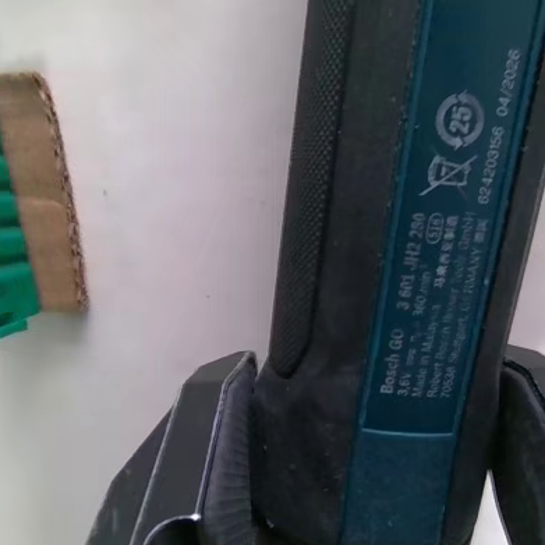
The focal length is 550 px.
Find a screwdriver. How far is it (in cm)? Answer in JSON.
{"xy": [431, 98], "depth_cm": 6.4}
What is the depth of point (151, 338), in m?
0.12
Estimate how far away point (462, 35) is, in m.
0.06
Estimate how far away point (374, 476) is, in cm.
7.7
